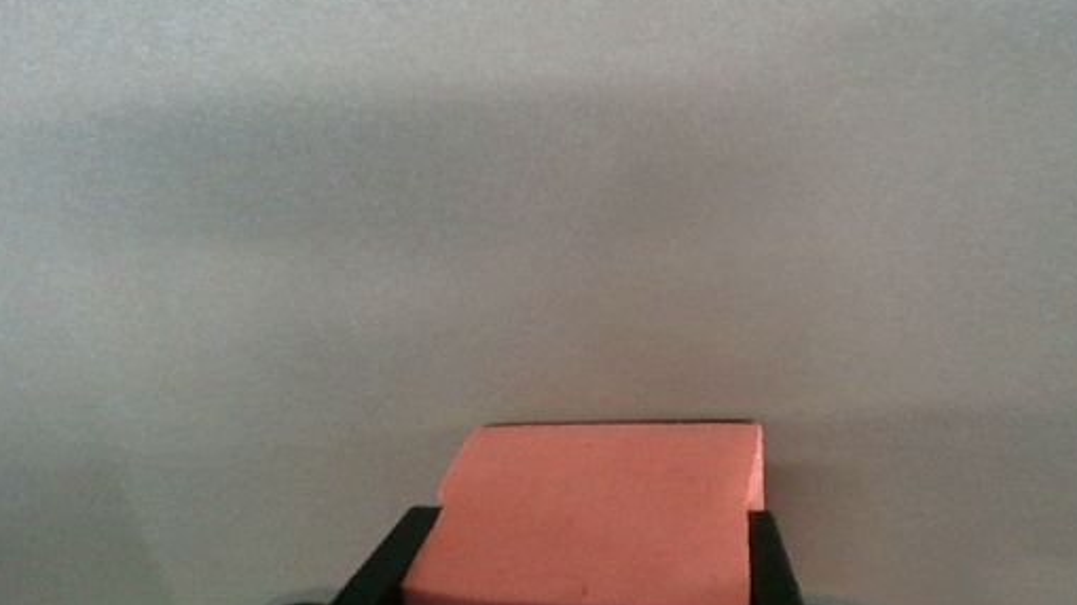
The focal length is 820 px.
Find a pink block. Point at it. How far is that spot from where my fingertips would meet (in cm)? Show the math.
Where the fingertips would meet: at (587, 575), depth ≈ 16.4 cm
Pink block: at (578, 582), depth ≈ 12.7 cm
Ahead = object depth - fingertip depth = 12.7 - 16.4 = -3.7 cm
Right of the fingertips ≈ 0.1 cm
Down from the fingertips ≈ -1.3 cm
Total distance = √(ahead² + right² + down²) = √((-3.7)² + 0.1² + (-1.3)²) = 3.9 cm
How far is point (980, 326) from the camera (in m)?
0.158
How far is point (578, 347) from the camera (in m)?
0.171
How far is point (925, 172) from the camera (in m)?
0.149
